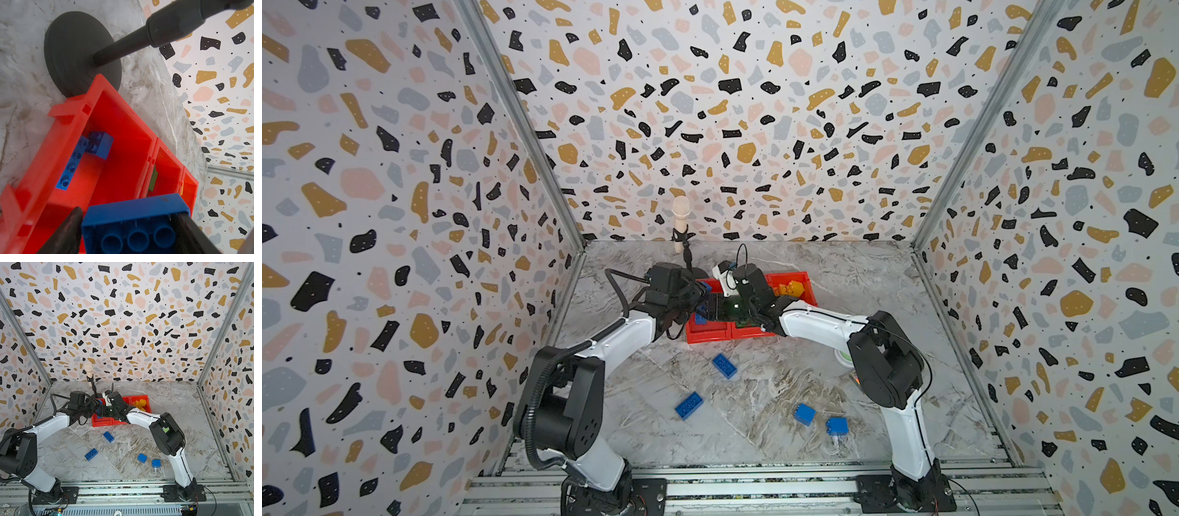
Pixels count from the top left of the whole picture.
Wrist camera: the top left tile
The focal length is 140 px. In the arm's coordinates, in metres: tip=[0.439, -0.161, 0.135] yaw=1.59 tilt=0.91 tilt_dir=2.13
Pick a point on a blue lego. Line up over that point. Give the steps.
Blue lego: pixel (137, 215)
Where the gripper would land: (125, 216)
Error right in the picture ≈ -0.007 m (measured parallel to the ground, though from here the point appears right of the landing spot)
Error up in the picture ≈ 0.009 m
Picture right, in the arm's axes = (cos(yaw), sin(yaw)) = (cos(1.59), sin(1.59)) = (-0.019, 1.000)
Picture up, in the arm's axes = (-sin(yaw), cos(yaw)) = (-1.000, -0.019)
Move = error right × picture right + error up × picture up = -0.007 × (-0.019, 1.000) + 0.009 × (-1.000, -0.019) = (-0.009, -0.007) m
Target = tip + move = (0.439, -0.161) + (-0.009, -0.007) = (0.430, -0.168) m
Distance to move = √((-0.009)² + (-0.007)²) = 0.011 m
Lined up before moving (within 0.02 m)? 0.011 < 0.02, so yes
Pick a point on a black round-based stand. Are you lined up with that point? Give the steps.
Black round-based stand: pixel (79, 50)
Where the gripper would land: (125, 216)
Error right in the picture ≈ 0.031 m (measured parallel to the ground, though from here the point appears left of the landing spot)
Error up in the picture ≈ 0.144 m
Picture right, in the arm's axes = (cos(yaw), sin(yaw)) = (cos(1.59), sin(1.59)) = (-0.019, 1.000)
Picture up, in the arm's axes = (-sin(yaw), cos(yaw)) = (-1.000, -0.019)
Move = error right × picture right + error up × picture up = 0.031 × (-0.019, 1.000) + 0.144 × (-1.000, -0.019) = (-0.145, 0.028) m
Target = tip + move = (0.439, -0.161) + (-0.145, 0.028) = (0.294, -0.133) m
Distance to move = √((-0.145)² + 0.028²) = 0.148 m
Lined up (within 0.02 m)? 0.148 ≥ 0.02, so no
